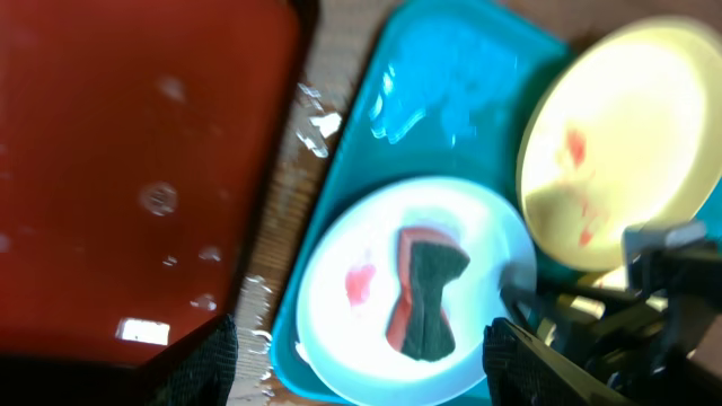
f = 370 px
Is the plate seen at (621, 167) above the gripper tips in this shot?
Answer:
Yes.
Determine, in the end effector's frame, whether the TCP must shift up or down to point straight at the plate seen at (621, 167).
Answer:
Shift down.
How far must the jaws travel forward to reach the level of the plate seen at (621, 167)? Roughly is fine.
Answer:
About 217 mm along the axis.
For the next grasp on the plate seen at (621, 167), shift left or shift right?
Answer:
I'd say right.
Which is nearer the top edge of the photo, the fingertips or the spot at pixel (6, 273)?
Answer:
The spot at pixel (6, 273) is closer to the top edge than the fingertips.
